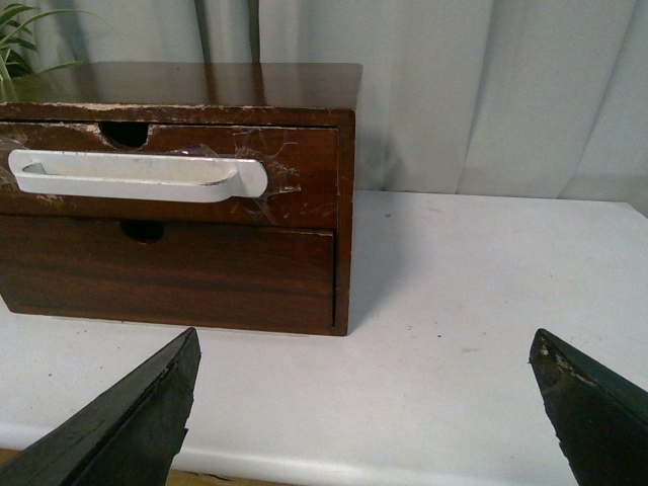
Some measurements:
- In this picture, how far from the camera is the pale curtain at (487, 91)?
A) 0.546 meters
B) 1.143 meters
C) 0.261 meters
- A
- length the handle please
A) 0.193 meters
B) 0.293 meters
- A
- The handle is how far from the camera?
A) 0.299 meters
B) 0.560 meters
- A
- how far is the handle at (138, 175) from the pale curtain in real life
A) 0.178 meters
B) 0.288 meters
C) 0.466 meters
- C
